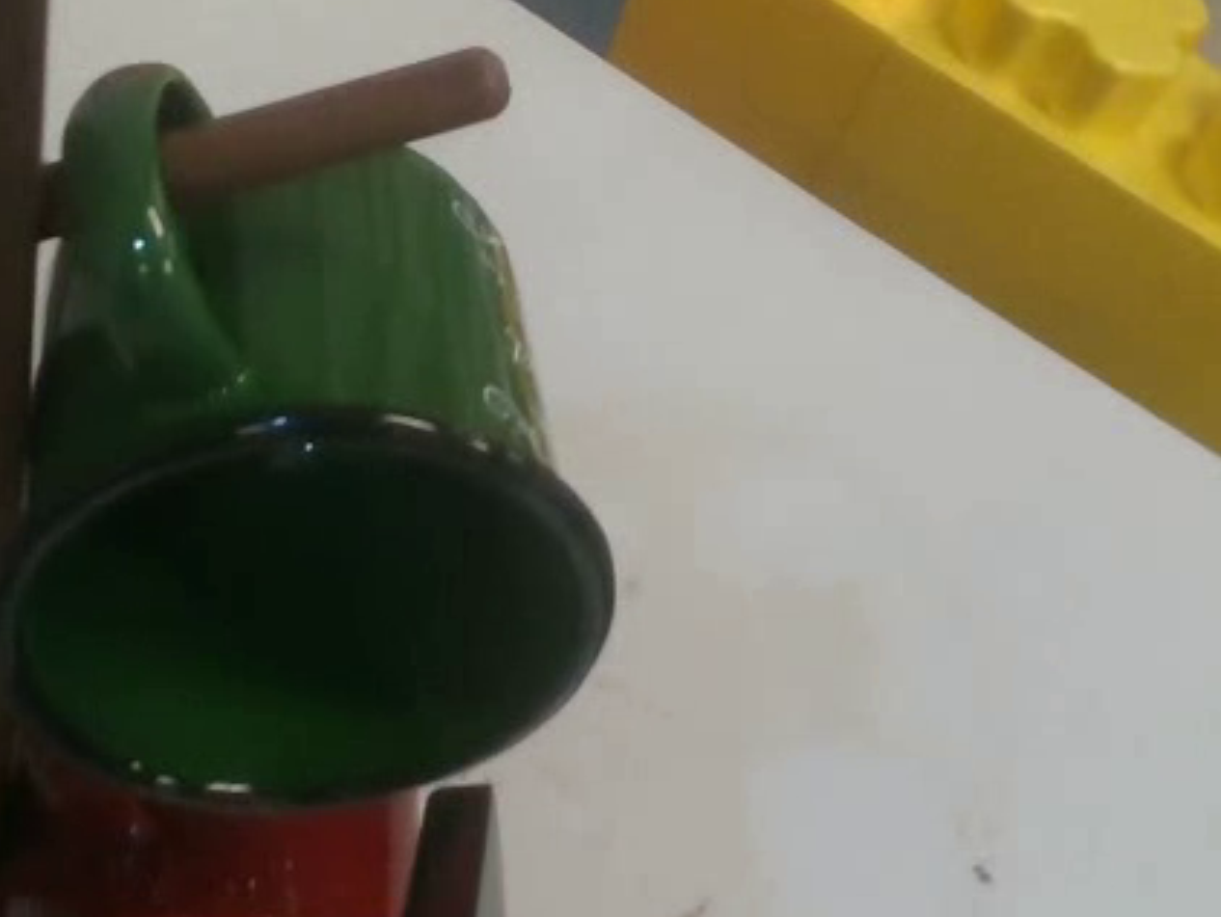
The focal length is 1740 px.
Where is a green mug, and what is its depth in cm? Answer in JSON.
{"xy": [308, 577], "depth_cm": 30.1}
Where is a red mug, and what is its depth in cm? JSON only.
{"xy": [140, 901], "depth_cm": 32.1}
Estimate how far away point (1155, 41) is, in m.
0.938
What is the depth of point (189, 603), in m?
0.293
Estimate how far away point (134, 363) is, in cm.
23.1
